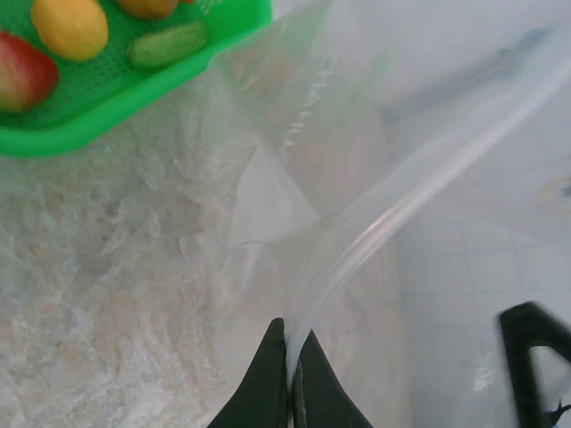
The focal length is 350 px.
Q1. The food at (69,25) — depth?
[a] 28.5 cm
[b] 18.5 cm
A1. [a]

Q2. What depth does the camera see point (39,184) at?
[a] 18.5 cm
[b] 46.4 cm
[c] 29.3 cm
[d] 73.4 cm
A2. [c]

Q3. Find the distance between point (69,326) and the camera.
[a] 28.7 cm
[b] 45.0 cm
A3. [a]

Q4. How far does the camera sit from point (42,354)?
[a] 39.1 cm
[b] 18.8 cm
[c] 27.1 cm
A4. [c]

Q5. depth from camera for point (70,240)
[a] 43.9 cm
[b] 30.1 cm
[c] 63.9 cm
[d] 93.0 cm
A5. [b]

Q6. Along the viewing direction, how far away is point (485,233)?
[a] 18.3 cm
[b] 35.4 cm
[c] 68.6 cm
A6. [c]

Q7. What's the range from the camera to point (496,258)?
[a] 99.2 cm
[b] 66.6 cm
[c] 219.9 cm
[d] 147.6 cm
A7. [b]

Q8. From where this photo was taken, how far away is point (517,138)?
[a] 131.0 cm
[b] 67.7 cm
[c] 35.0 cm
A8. [b]

